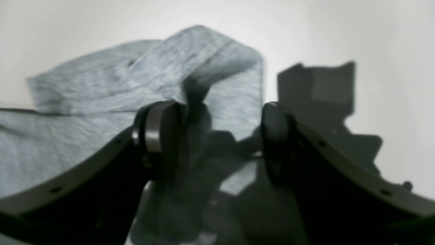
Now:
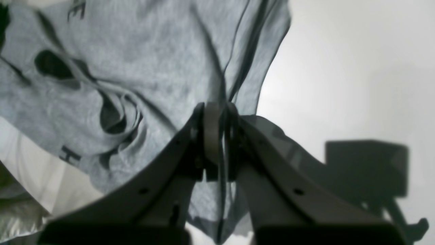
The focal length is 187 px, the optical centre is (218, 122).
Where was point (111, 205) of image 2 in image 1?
on the gripper
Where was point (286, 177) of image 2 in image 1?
on the gripper
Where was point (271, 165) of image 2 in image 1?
on the gripper
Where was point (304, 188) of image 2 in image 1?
on the gripper
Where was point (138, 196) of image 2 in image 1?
on the gripper
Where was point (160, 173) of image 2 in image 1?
on the gripper
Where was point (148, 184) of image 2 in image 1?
on the gripper
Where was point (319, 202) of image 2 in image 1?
on the gripper
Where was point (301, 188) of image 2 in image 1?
on the gripper
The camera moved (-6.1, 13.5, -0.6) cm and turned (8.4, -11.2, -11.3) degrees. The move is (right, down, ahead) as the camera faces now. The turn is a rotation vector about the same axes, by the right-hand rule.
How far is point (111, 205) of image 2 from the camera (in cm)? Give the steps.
Match in image 1: it moves with the camera, so can't triangulate
Estimated depth ~ 5.0 cm
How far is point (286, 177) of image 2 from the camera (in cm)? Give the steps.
Match in image 1: it moves with the camera, so can't triangulate
Estimated depth ~ 6.2 cm
